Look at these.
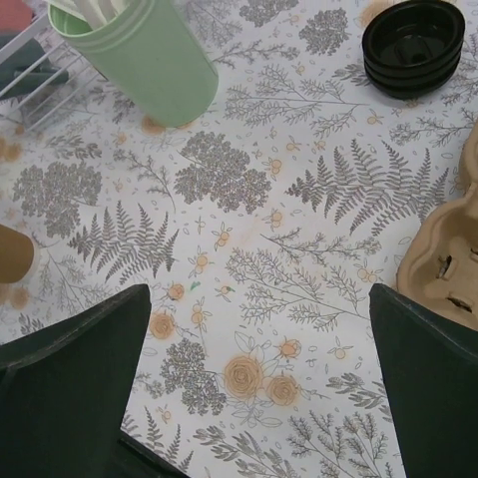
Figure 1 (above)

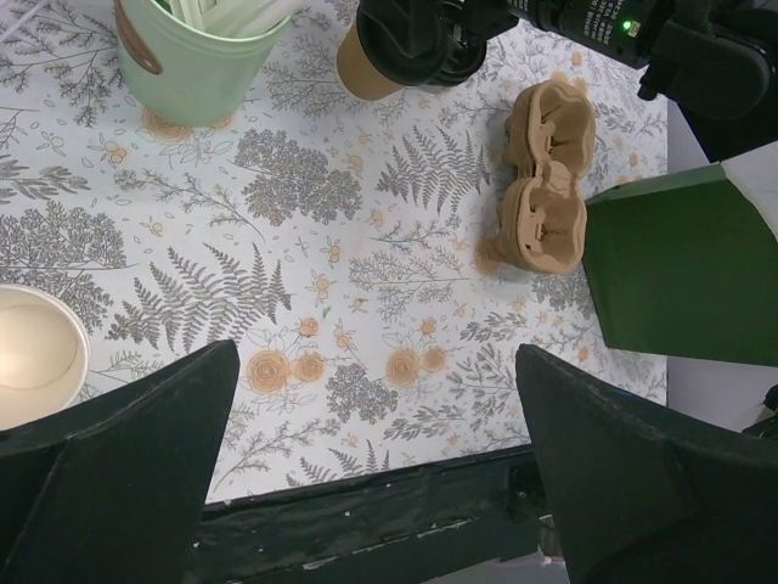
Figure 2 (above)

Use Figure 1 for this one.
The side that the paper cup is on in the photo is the left.
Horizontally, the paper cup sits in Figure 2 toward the left.
